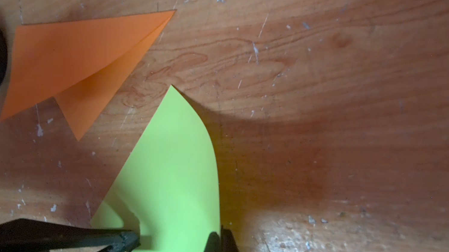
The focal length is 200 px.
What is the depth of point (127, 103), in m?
0.17
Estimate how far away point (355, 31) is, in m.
0.11
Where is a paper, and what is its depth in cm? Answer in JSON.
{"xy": [75, 61], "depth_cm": 19.1}
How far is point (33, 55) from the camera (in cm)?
21.6
